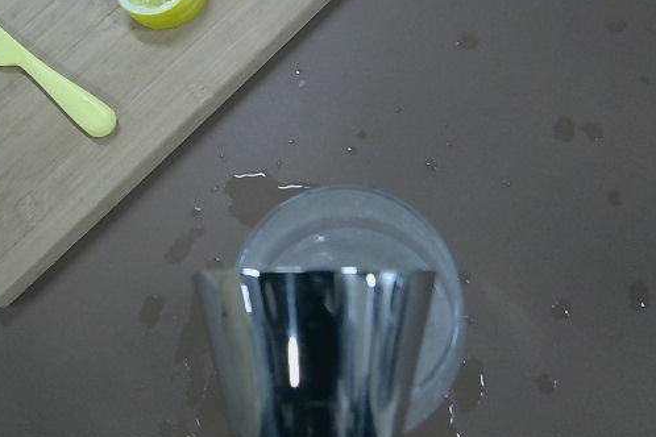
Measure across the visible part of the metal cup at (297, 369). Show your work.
True size: about 4.1 cm
Endpoints: (218, 369), (414, 369)
Size in pixels = 414 - 218 = 196 px
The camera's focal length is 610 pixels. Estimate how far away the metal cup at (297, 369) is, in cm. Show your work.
Depth = focal length * true size / size in pixels = 610 * 4.1 / 196 = 12.8 cm
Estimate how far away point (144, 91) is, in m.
0.42
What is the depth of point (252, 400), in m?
0.12
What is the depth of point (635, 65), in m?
0.39
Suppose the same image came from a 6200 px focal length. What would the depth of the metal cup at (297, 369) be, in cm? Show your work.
Depth = focal length * true size / size in pixels = 6200 * 4.1 / 196 = 129.7 cm
